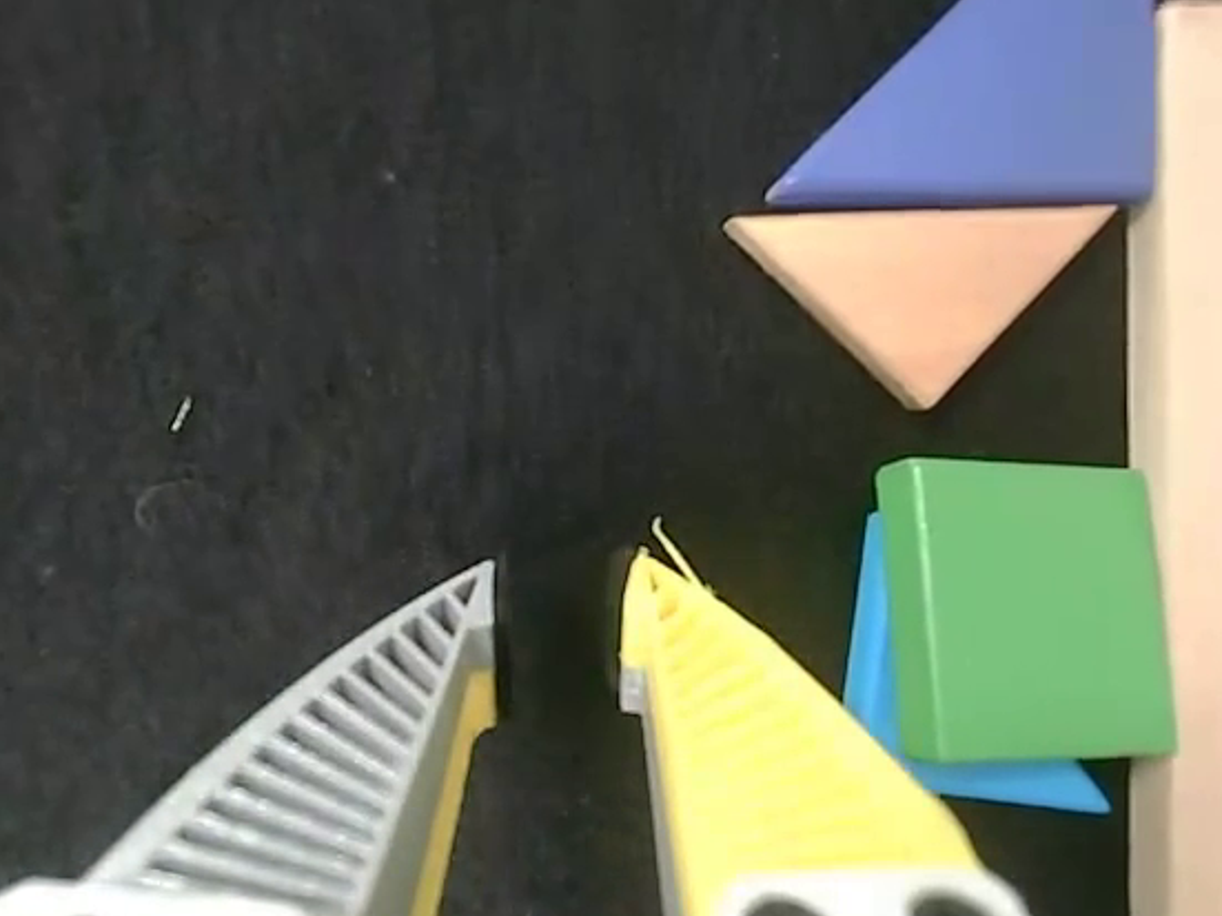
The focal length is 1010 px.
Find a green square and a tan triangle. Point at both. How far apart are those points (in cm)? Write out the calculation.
Green square: at (1019, 611), depth ≈ 12.2 cm
Tan triangle: at (919, 287), depth ≈ 12.5 cm
Gap in the image plane ≈ 4.1 cm
Depth gap = 12.5 - 12.2 = 0.3 cm
Distance = sqrt(gap in the image plane^2 + depth gap^2) = sqrt(4.1^2 + 0.3^2) = 4.1 cm
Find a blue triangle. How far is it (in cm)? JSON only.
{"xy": [1019, 100], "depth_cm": 12.7}
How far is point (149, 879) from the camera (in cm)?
7.8
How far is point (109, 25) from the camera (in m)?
0.132
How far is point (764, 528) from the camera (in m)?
0.133
